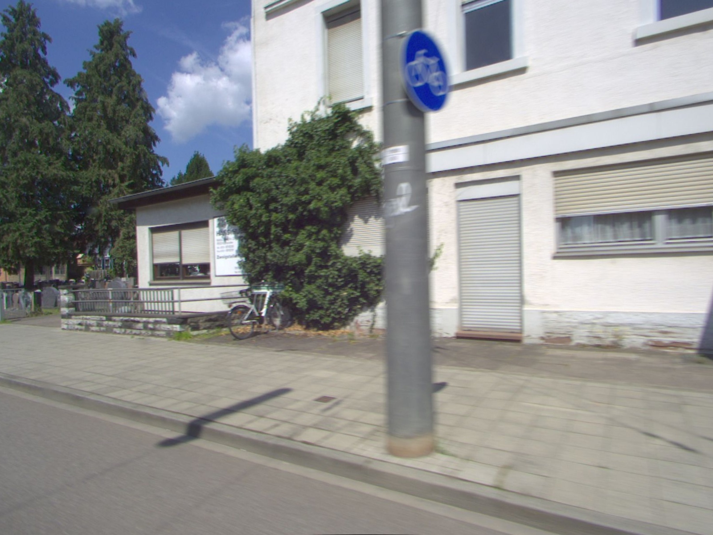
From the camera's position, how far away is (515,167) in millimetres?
7432

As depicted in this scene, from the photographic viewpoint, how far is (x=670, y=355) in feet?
20.0

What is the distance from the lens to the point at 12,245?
21.5 metres

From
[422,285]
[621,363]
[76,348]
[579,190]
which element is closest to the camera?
[422,285]

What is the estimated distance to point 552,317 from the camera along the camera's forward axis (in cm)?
710

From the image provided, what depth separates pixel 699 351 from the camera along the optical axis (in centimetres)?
607

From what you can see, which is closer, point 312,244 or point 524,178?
point 524,178

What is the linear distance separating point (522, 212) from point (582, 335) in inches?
84.3

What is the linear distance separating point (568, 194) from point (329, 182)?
4.54 meters

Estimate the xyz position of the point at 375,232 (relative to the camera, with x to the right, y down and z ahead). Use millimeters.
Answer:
(392, -688, 8982)

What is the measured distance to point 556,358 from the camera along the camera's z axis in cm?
626

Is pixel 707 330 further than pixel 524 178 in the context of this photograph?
No

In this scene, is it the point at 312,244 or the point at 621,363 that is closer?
the point at 621,363

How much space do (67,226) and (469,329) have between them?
24.2 m

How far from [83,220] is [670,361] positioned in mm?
31470

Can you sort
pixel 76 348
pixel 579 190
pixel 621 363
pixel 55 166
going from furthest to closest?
1. pixel 55 166
2. pixel 76 348
3. pixel 579 190
4. pixel 621 363

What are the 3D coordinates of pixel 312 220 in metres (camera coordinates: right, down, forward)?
(-0.94, -0.98, 9.50)

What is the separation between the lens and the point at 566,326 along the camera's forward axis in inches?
275

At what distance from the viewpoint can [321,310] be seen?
919cm

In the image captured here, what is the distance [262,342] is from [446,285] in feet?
12.0

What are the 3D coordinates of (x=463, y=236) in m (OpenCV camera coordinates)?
(1.96, -0.55, 8.00)

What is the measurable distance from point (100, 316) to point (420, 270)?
1027 cm

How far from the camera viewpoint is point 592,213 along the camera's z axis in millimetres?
6850
